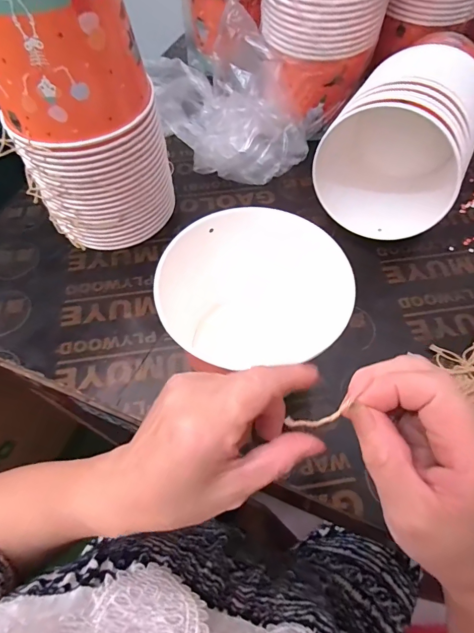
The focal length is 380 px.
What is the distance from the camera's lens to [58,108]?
1.171 ft

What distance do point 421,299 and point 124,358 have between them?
36.2 centimetres

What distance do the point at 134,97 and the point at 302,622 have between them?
1.570 feet

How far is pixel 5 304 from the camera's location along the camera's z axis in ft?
1.553

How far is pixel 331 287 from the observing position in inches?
12.56

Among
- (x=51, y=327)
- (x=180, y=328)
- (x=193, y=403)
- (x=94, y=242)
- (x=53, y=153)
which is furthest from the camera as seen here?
(x=94, y=242)

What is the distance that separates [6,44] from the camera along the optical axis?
31.4 cm

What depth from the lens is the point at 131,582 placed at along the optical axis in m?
0.250

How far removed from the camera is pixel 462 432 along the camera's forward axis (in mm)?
170

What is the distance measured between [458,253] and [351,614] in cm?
47.1

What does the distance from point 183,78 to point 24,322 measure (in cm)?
45.6

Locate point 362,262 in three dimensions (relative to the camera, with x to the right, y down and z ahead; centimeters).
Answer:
(16.4, -7.0, 49.7)

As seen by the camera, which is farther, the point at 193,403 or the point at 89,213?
the point at 89,213

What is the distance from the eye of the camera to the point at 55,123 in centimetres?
37.0

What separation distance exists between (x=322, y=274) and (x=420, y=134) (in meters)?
0.354

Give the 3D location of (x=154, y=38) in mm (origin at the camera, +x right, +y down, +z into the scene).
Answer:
(-325, -1100, 1506)

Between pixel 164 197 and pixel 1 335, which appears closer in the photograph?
pixel 1 335

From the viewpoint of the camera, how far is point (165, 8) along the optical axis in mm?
1394

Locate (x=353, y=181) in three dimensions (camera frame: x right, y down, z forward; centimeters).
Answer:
(16.5, -19.1, 53.8)

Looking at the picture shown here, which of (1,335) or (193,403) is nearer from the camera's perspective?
(193,403)

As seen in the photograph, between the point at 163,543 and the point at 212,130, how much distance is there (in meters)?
0.501

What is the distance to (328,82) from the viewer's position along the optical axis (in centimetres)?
55.2

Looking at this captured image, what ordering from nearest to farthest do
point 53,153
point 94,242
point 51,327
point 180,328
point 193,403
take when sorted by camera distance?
point 193,403 < point 180,328 < point 53,153 < point 51,327 < point 94,242
